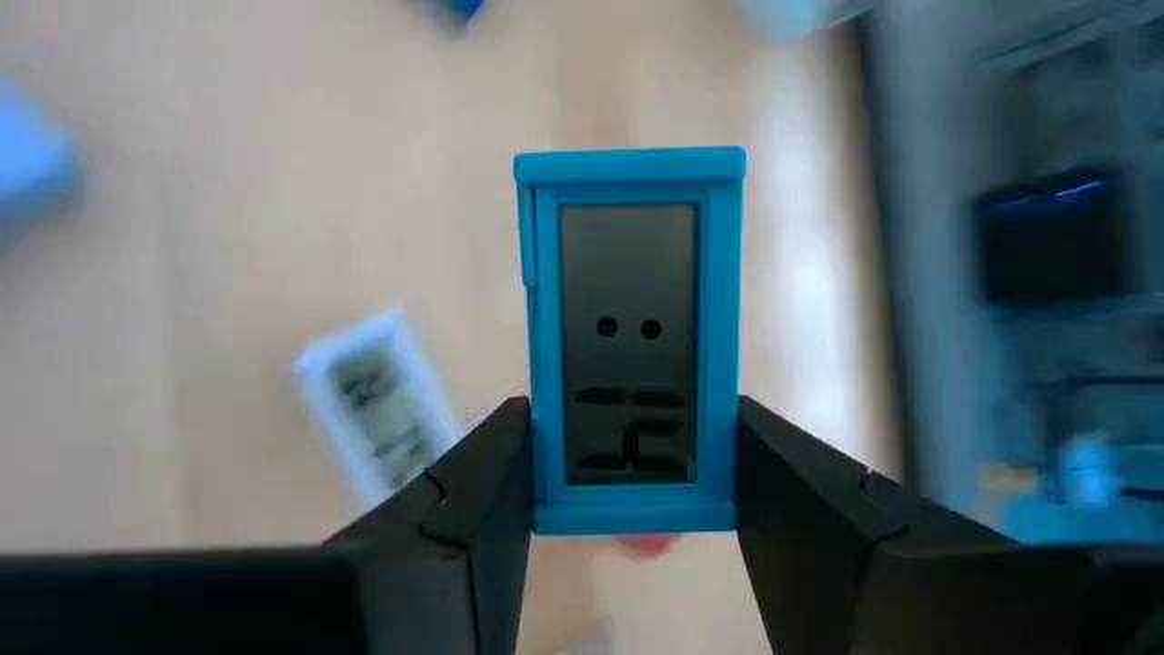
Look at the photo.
1. With pixel x increasing to the right, is the image centre's x minus the pale packet at 373,410's x-coordinate negative or positive?
Positive
2. To decrease the gap between the pale packet at 373,410 and the teal block at 630,337 by moving only the pale packet at 373,410, do I sweep it left or right in the image?
Right
3. Using a heat-style depth colormap where near is light and far is dark, would the pale packet at 373,410 or the teal block at 630,337 be the lighter patch? Answer the teal block at 630,337 or the pale packet at 373,410.
The teal block
